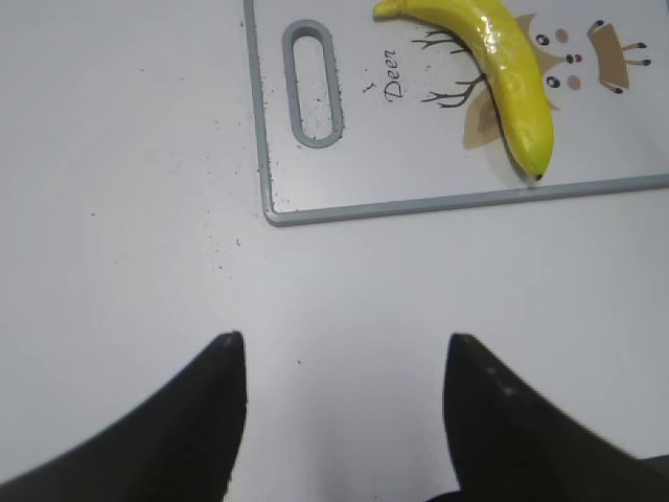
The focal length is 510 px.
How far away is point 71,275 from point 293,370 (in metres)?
0.18

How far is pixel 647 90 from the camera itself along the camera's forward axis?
0.41 metres

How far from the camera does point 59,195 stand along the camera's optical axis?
1.280ft

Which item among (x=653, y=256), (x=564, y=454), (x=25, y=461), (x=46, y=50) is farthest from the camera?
(x=46, y=50)

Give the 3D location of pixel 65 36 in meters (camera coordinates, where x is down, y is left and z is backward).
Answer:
(-0.162, 0.221, -0.420)

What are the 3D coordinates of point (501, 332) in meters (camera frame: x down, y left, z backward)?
(0.069, -0.117, -0.367)

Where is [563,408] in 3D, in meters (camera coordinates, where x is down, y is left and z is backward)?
(0.118, -0.156, -0.355)

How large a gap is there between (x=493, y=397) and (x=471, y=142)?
0.33 meters

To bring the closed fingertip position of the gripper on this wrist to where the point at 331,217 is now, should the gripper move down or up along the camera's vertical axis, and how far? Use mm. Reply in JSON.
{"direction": "up", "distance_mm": 46}

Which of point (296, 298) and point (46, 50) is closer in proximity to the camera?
point (296, 298)

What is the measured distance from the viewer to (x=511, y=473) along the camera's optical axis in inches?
3.18

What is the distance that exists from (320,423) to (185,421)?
0.950 ft

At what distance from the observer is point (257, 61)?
1.351 ft

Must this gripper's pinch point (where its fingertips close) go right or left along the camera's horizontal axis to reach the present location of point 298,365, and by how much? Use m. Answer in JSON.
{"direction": "left", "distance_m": 0.030}

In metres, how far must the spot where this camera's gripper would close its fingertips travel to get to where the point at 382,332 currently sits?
0.25

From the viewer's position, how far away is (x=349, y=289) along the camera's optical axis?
14.73 inches

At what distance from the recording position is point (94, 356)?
363 millimetres

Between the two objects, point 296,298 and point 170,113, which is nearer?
point 296,298

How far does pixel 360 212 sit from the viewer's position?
1.250 feet

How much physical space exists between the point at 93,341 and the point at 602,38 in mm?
454

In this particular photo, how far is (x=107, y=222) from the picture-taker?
385mm

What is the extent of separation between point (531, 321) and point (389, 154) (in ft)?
0.53

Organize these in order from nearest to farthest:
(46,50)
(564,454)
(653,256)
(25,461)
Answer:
1. (564,454)
2. (25,461)
3. (653,256)
4. (46,50)

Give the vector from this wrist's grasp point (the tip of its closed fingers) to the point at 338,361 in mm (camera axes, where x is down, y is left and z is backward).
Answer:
(56, 2, -242)

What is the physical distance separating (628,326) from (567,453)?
0.34m

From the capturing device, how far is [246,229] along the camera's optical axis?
0.38 metres

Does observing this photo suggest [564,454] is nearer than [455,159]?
Yes
